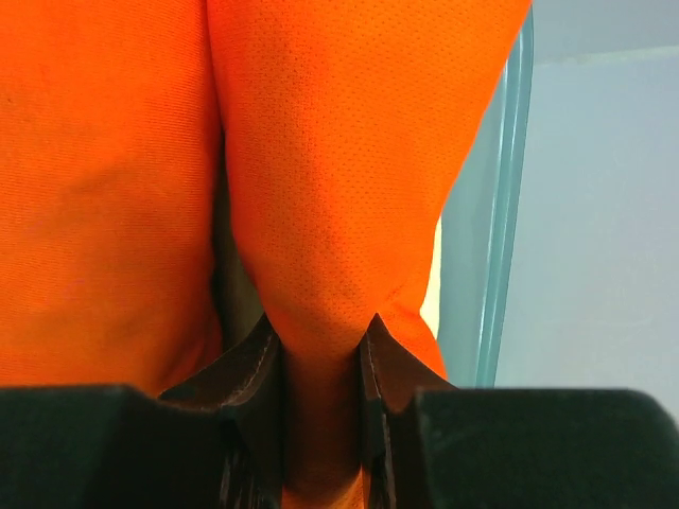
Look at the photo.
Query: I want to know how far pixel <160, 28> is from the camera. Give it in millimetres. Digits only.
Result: 102
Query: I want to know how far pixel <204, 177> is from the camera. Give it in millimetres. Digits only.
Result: 118
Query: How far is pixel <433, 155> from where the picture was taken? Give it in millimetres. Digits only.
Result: 103
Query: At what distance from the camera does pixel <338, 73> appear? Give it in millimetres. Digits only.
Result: 90
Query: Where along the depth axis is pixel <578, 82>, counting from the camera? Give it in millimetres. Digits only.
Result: 245
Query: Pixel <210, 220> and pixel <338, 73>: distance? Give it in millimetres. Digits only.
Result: 59
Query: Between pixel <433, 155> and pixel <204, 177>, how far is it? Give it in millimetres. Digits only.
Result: 63
